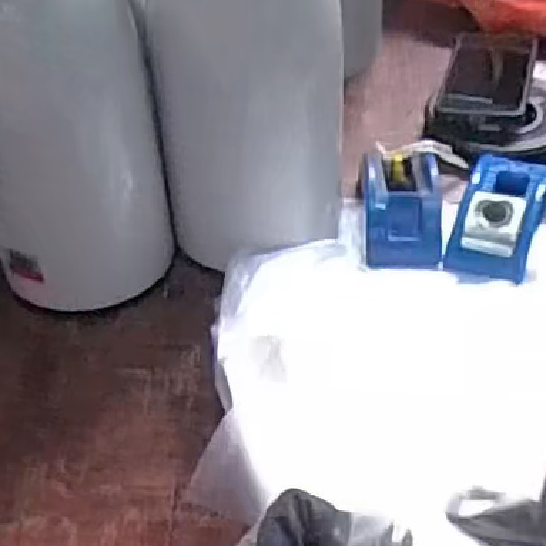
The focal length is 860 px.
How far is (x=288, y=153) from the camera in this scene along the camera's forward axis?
0.642m

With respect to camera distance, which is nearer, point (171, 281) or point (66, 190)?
point (66, 190)

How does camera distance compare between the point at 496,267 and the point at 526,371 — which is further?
the point at 496,267

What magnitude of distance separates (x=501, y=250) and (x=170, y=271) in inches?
9.99

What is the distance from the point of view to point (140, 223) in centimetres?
65.3

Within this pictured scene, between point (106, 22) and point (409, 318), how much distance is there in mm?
279

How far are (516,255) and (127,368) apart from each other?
29.8cm

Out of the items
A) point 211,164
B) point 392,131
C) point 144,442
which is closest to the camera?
point 144,442

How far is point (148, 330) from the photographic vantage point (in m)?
0.638

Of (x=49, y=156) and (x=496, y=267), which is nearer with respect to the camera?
(x=49, y=156)

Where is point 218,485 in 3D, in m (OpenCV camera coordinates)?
(-0.029, 0.114, 0.450)

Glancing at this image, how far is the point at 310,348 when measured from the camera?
0.574 metres

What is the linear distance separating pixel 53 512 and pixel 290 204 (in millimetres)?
291

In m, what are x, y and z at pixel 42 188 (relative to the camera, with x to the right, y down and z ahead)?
(-0.157, -0.056, 0.594)

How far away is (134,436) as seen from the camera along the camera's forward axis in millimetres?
565

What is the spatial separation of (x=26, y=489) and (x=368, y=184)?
13.62 inches

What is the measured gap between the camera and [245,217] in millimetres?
659

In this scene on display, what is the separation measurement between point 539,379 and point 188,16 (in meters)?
0.326

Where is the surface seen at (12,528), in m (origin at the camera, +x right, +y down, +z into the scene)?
(-0.162, 0.158, 0.512)

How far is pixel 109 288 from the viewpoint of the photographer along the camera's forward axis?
65.2 centimetres

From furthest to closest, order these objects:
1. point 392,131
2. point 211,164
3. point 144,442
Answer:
point 392,131 → point 211,164 → point 144,442

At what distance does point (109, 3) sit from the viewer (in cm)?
55.7

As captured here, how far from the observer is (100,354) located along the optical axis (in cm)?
62.3
